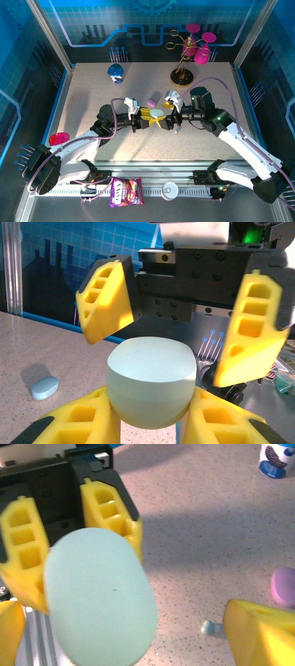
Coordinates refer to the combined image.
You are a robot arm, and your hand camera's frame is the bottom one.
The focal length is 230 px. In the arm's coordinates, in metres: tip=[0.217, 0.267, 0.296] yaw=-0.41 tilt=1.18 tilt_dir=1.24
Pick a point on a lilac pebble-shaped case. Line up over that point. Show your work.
Lilac pebble-shaped case: at (288, 586)
Where the gripper would land: (123, 612)
Offset right in the picture ≈ 0.199 m
Offset up in the picture ≈ 0.116 m
Picture right, in the arm's axes = (cos(yaw), sin(yaw)) = (cos(-0.41), sin(-0.41)) = (0.917, -0.399)
Picture up, in the arm's axes = (-sin(yaw), cos(yaw)) = (0.399, 0.917)
Move = offset right × picture right + offset up × picture up = 0.199 × (0.917, -0.399) + 0.116 × (0.399, 0.917) = (0.229, 0.027) m
Target = tip + move = (0.217, 0.267) + (0.229, 0.027) = (0.446, 0.294) m
Length of the move = √(0.229² + 0.027²) = 0.231 m
Lined up already (within 0.02 m)? 0.231 ≥ 0.02, so no
